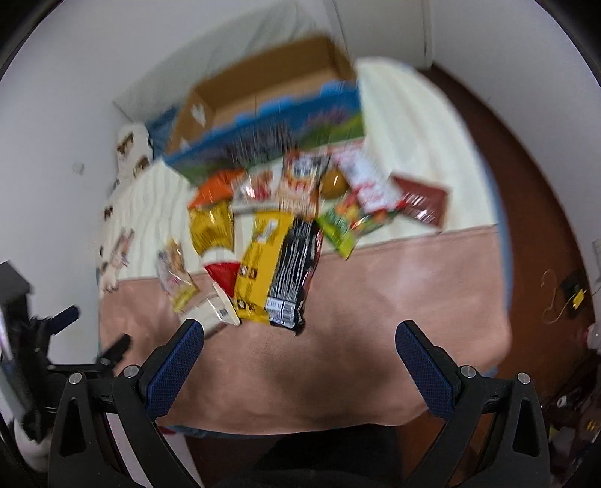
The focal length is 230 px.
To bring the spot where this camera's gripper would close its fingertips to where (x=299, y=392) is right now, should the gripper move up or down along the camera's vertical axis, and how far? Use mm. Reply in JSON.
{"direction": "down", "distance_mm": 151}

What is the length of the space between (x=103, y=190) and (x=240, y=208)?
52.65 inches

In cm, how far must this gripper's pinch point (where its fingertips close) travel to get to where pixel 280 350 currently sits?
19.2

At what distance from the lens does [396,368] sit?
0.25 m

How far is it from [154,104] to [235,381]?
6.261 ft

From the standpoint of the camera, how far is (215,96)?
0.43m

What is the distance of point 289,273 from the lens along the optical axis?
297 millimetres

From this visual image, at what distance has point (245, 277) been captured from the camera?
322 mm

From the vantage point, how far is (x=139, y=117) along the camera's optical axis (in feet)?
4.16

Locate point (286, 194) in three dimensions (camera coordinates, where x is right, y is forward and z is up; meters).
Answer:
(-0.017, 0.331, 0.089)

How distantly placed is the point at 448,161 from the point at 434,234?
0.12 m

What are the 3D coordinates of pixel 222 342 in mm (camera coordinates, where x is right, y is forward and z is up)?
(-115, 325, -133)

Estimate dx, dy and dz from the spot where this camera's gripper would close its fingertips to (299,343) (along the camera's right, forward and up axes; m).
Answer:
(0.002, 0.160, -0.079)

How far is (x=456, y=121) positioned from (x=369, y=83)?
0.19 metres

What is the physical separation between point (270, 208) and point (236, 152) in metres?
0.10

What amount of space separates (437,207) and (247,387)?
368 mm

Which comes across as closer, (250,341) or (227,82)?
(250,341)

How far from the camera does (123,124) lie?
119.1cm

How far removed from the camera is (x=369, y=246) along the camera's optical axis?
0.932 ft

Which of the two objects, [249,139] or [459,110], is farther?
[459,110]

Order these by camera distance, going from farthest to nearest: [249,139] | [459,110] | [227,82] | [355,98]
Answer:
1. [459,110]
2. [227,82]
3. [249,139]
4. [355,98]

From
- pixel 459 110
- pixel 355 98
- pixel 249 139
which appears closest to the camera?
pixel 355 98

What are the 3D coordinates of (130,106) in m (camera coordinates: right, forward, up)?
(-1.285, 1.147, 1.149)

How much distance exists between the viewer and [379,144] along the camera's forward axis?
31.0 cm

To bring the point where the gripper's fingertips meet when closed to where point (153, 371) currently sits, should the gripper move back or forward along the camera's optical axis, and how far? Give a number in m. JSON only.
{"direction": "back", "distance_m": 0.057}

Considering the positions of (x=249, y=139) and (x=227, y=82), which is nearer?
(x=249, y=139)

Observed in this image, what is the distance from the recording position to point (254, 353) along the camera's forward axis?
306 mm
